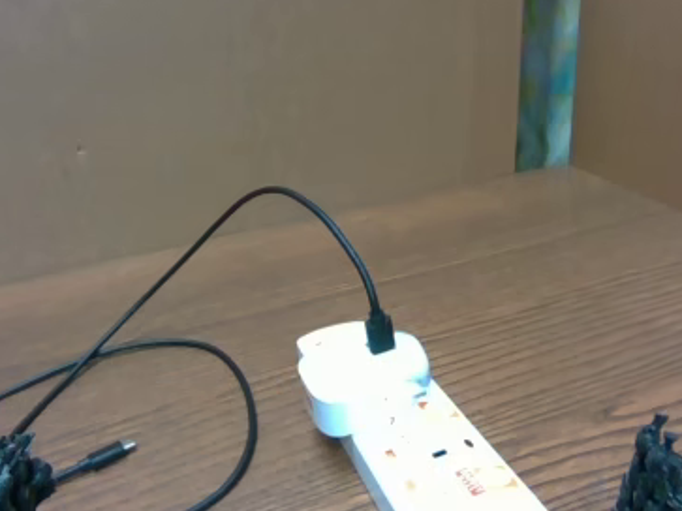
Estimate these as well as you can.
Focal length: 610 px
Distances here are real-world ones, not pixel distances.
line length pixel (x=168, y=64) to pixel (x=558, y=175) = 44.6 centimetres
line length pixel (x=256, y=278) to pixel (x=76, y=194) = 19.5 centimetres
line length pixel (x=312, y=185) to pixel (x=38, y=314) = 29.2 centimetres
camera range to pixel (x=76, y=194) = 57.4 centimetres
farther one between pixel (x=312, y=185) and pixel (x=256, y=278) = pixel (x=312, y=185)
pixel (x=348, y=154)-pixel (x=38, y=314) closer to camera = pixel (x=38, y=314)
